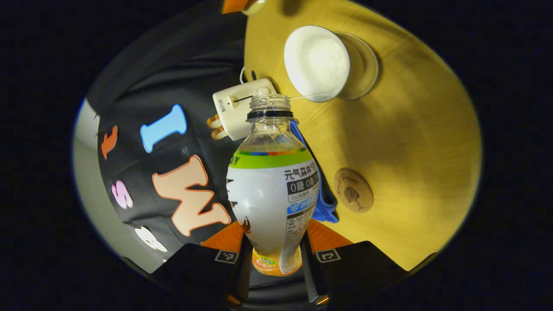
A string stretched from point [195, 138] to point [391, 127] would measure 637 millimetres.
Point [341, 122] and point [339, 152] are 62 millimetres apart.
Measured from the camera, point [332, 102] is 178 millimetres away.
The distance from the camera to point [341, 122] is 182 millimetres.
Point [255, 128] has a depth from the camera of 89 millimetres.
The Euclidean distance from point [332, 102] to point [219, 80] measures 678 millimetres.
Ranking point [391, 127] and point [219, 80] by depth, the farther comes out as point [219, 80].
